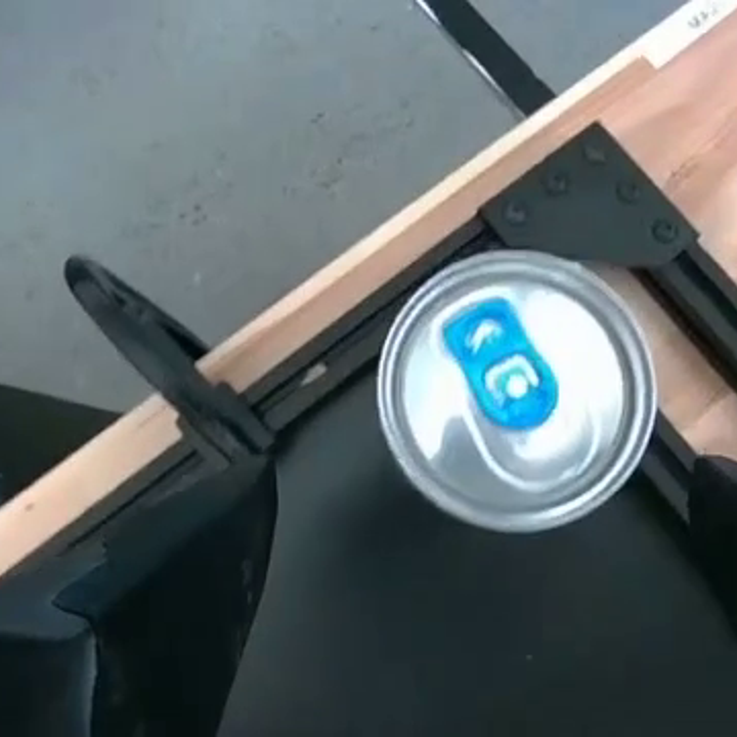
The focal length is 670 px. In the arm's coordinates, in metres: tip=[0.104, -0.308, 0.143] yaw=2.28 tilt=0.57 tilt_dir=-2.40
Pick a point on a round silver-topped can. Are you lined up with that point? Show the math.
Round silver-topped can: pixel (518, 385)
Spot straight below the gripper: (479, 485)
Offset right in the image ~ 0.008 m
Offset up in the image ~ 0.018 m
Image right, in the arm's axes = (cos(yaw), sin(yaw)) = (cos(2.28), sin(2.28)) = (-0.651, 0.759)
Image up, in the arm's axes = (-sin(yaw), cos(yaw)) = (-0.759, -0.651)
Move = offset right * image right + offset up * image up = 0.008 * (-0.651, 0.759) + 0.018 * (-0.759, -0.651) = (-0.019, -0.006) m
Goal = tip + move = (0.104, -0.308) + (-0.019, -0.006) = (0.085, -0.314) m
Length of the move = sqrt((-0.019)**2 + (-0.006)**2) = 0.01992 m
Lined up (within 0.02 m)? 0.01992 < 0.02, so yes
